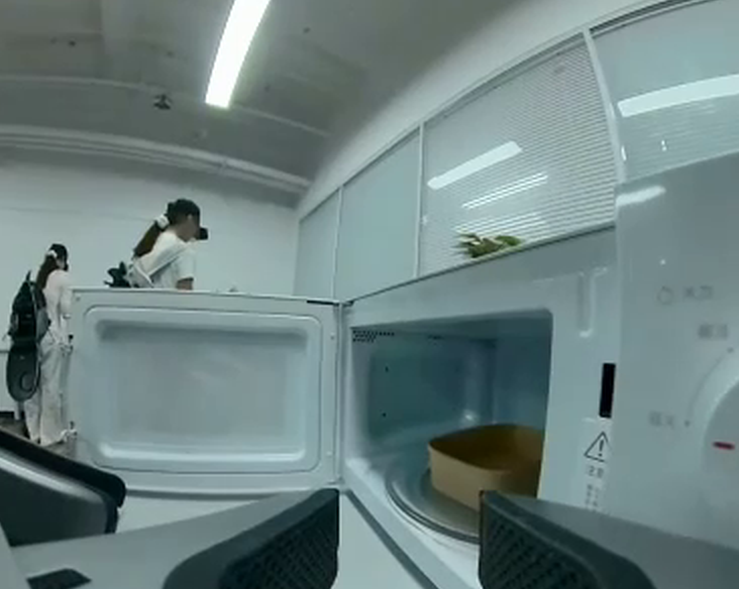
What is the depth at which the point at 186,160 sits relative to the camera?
294.2 cm

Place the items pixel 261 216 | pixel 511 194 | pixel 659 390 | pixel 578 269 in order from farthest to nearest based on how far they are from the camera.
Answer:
pixel 261 216 > pixel 511 194 > pixel 578 269 > pixel 659 390

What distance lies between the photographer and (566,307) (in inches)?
4.73

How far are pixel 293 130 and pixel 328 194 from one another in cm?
88.7

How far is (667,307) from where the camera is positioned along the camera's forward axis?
0.06m

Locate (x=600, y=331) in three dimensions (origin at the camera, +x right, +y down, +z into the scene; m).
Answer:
(0.093, 0.013, 0.102)

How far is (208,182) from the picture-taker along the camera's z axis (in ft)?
10.90

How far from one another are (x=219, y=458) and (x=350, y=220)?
2373 mm

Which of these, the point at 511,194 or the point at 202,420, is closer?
the point at 202,420

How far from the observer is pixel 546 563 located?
1.86 inches

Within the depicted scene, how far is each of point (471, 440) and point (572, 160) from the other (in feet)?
4.00

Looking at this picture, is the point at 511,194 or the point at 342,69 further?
the point at 342,69

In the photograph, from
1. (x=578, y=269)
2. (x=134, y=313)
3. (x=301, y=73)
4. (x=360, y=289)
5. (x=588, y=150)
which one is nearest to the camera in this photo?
(x=578, y=269)

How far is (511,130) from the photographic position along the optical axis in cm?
131.3

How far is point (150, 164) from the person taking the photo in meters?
3.04

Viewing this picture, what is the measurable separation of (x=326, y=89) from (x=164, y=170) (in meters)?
1.96

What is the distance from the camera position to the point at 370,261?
2.19 meters

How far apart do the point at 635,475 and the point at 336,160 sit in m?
3.25

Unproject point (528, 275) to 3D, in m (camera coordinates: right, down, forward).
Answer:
(0.080, -0.012, 0.143)

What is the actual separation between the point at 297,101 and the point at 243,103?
0.55m

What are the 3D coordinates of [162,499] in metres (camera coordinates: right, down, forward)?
(-0.263, 0.237, 0.289)

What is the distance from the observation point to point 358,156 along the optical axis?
257.1 cm

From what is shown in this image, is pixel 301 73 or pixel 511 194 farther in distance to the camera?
pixel 301 73
